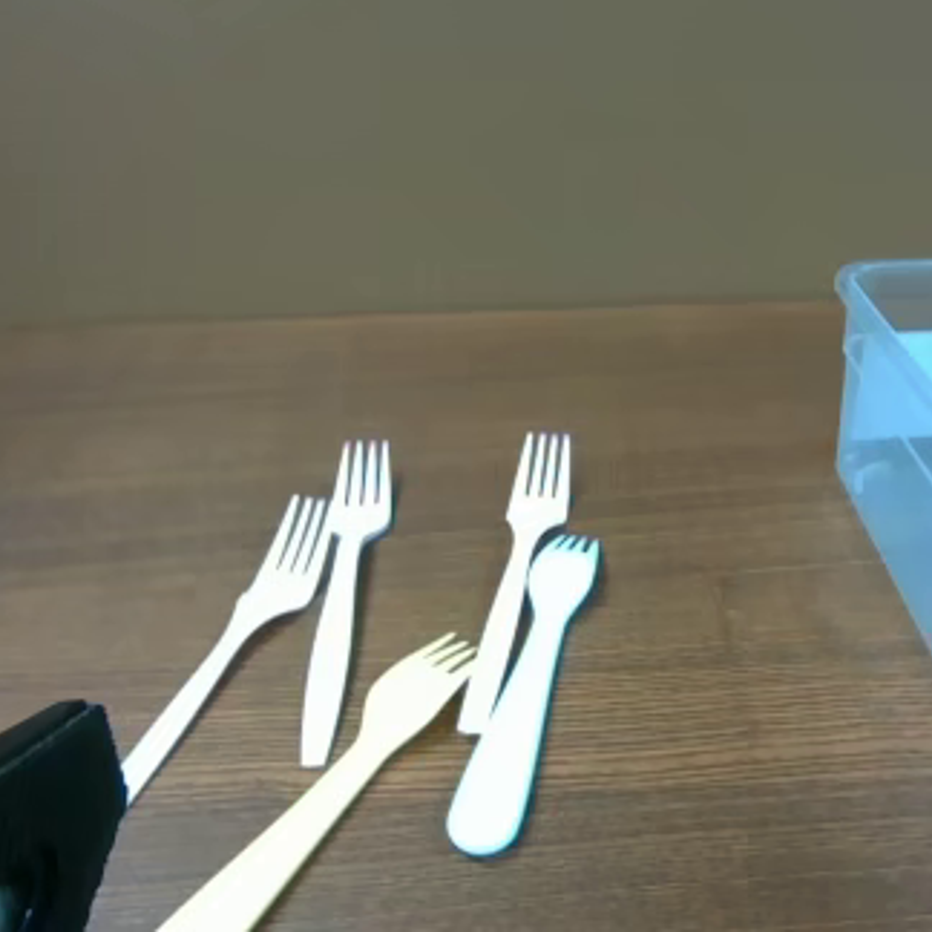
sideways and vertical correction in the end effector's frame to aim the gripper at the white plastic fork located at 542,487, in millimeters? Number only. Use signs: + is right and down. -12, 151
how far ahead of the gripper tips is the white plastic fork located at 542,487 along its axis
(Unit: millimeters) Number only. 310
